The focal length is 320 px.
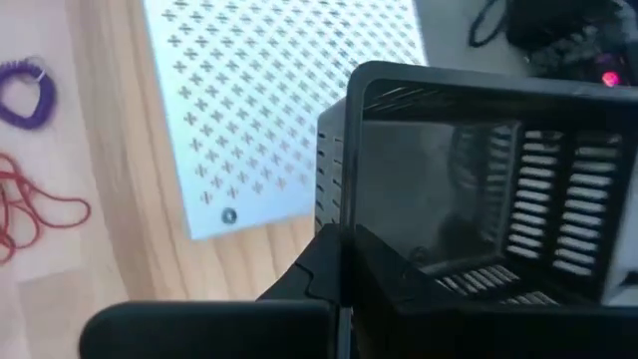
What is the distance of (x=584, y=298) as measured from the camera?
0.168m

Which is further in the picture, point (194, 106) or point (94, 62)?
point (94, 62)

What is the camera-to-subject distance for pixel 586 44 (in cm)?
186.4

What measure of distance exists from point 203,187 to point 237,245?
0.153 metres

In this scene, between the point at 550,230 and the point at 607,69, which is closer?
the point at 550,230

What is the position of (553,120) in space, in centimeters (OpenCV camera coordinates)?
(13.4, -3.5, 18.1)

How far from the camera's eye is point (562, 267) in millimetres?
180

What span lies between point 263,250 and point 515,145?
0.248 meters

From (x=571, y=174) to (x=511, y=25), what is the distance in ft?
7.448

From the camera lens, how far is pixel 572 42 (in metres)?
1.923

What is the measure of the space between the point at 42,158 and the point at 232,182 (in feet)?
0.632

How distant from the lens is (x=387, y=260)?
3.01 inches

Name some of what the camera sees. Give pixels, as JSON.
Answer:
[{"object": "black mesh basket", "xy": [478, 189]}]

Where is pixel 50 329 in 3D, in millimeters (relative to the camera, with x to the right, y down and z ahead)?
(-214, 119, 258)

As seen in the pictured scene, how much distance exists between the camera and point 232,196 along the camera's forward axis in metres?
0.197

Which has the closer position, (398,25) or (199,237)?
(199,237)

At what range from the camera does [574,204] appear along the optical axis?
0.583ft

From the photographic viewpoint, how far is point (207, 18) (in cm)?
20.2
